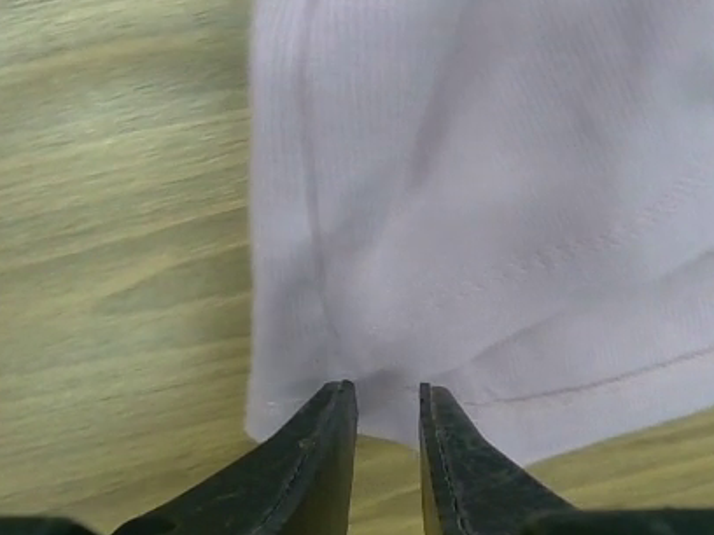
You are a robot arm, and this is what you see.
What's the camera's distance to the point at (x=27, y=30) in inches?
Around 5.9 inches.
closer to camera: the point at (x=301, y=441) or the point at (x=695, y=469)?
The point at (x=301, y=441).
What's the camera depth reading for the point at (x=235, y=240) in inches?
Around 6.4 inches.
If I drew a straight line from the point at (x=72, y=70) to the point at (x=30, y=430), how long would it be in inches?
Around 3.4 inches.
The point at (x=373, y=292) is how far from the camera in inches?
Around 6.4 inches.
How far does the point at (x=30, y=430) lie from the point of view of this shot in inches?
Around 6.7 inches.
